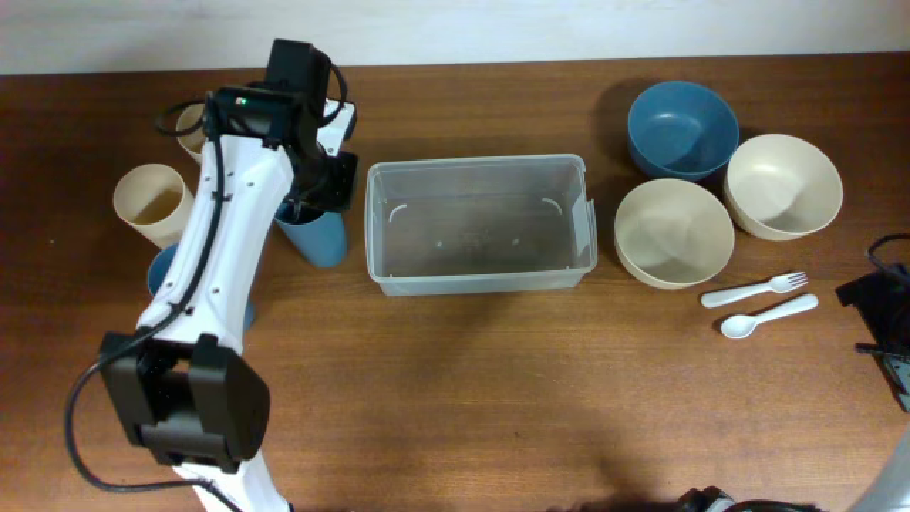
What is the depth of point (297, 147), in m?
0.566
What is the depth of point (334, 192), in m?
0.716
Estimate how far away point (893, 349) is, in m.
0.624
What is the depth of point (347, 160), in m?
0.722
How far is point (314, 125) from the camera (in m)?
0.592
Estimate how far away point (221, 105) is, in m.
0.541
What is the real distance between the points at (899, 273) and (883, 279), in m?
0.016
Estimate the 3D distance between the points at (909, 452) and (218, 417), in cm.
47.5
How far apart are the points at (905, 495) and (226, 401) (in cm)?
44.4
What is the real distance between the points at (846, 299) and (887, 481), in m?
0.291
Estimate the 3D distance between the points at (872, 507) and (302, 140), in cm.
49.8
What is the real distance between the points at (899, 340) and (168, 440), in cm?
64.5
